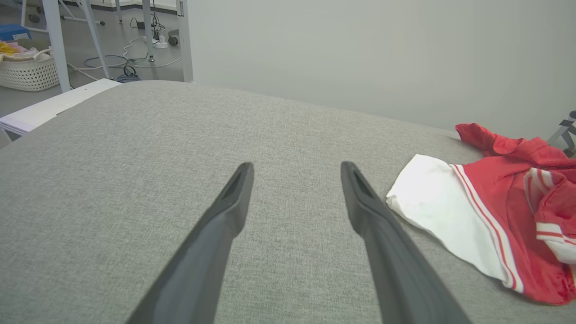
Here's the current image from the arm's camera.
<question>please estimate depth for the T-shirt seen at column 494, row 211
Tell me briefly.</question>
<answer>Looks like 23.9cm.</answer>
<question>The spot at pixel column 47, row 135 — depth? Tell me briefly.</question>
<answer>25.5cm from the camera.</answer>
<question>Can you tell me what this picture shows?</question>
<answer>Two dark gripper fingers reach over a grey fabric-covered surface with a crumpled red and white garment on the right, and a light-coloured basket and some cables are visible in the background.</answer>
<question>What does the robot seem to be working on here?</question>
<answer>It seems to be handling a piece of clothing, perhaps to fold or straighten it.</answer>
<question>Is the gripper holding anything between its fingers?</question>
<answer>No, it's empty.</answer>
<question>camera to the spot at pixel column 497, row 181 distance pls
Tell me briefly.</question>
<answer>Somewhere near 27.2cm.</answer>
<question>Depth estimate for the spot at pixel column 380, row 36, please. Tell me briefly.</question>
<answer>Around 54.9cm.</answer>
